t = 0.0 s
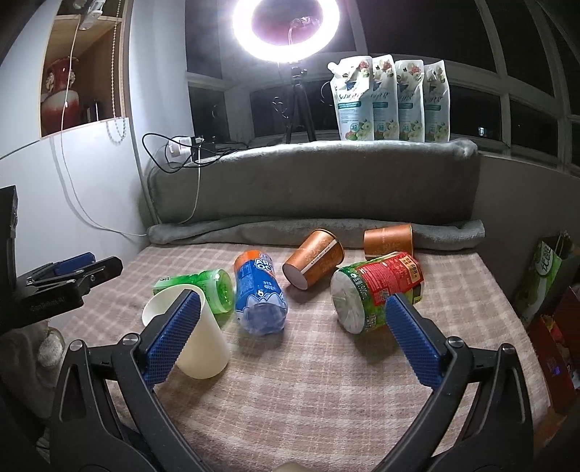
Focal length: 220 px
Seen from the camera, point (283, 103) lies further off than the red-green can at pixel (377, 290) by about 25.1 cm.
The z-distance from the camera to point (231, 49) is 93.5 cm.
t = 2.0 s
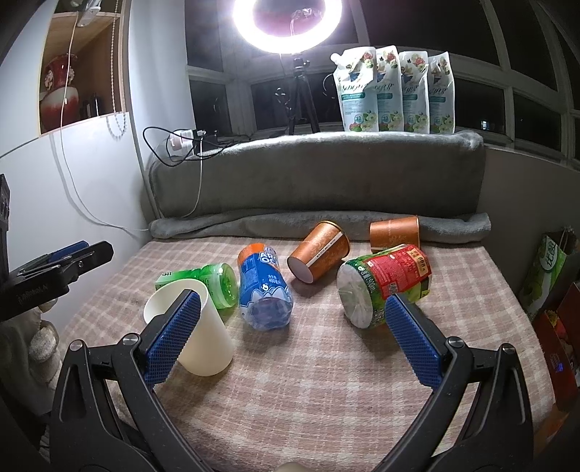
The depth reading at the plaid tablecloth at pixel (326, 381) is 18.9 cm.
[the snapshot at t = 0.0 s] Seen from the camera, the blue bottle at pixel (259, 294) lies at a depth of 25.1 cm.
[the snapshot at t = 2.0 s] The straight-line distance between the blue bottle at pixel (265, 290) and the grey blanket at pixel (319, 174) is 27.4 cm.
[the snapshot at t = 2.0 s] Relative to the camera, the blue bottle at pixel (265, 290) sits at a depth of 24.3 cm.
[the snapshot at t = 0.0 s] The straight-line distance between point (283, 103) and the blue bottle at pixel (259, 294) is 42.8 cm.
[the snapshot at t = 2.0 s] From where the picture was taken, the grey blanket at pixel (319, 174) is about 43.3 cm away.
